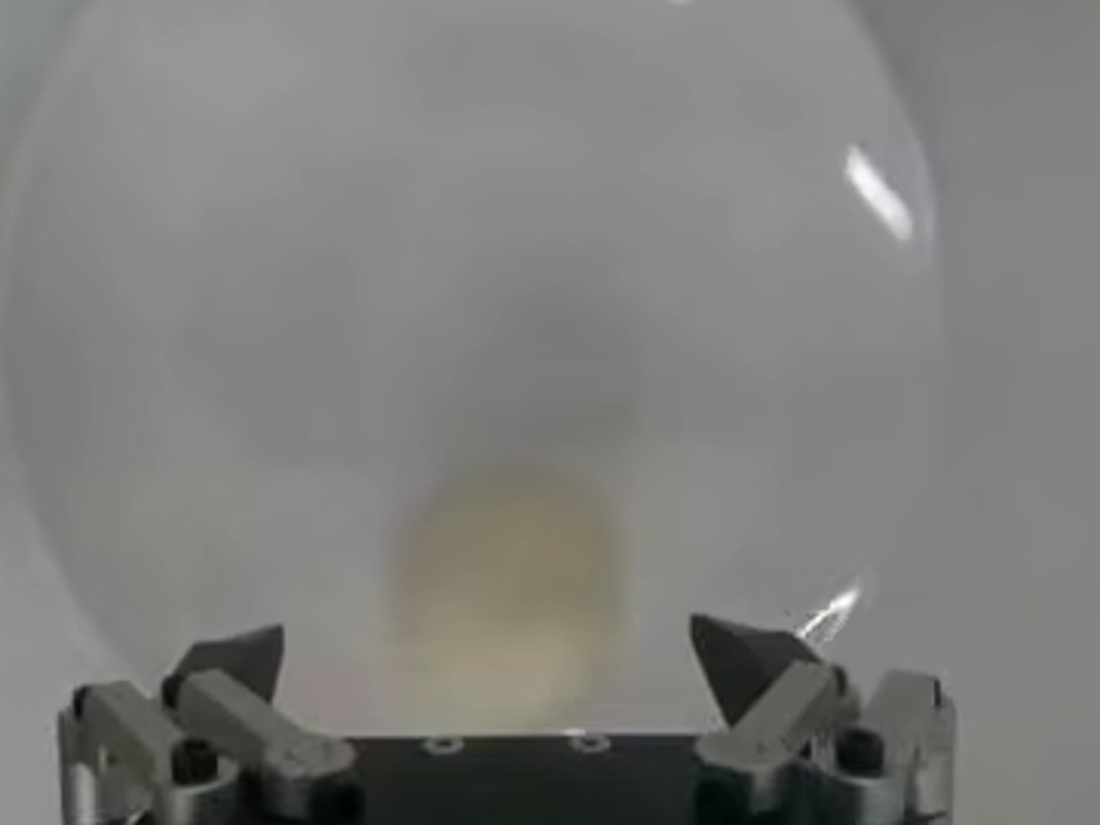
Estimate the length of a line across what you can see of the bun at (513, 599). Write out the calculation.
Physical size: about 7.8 cm
Endpoints: (399, 599), (620, 599)
Size in the image = 620 - 399 = 221 px
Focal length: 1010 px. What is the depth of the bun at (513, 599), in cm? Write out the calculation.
Distance from the camera = focal length * physical size / size in the image = 1010 * 7.8 / 221 = 35.6 cm
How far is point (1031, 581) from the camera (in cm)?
40.6
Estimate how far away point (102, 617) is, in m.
0.299
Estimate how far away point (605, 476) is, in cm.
34.5
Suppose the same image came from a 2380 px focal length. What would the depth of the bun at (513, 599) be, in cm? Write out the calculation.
Distance from the camera = focal length * physical size / size in the image = 2380 * 7.8 / 221 = 84.0 cm
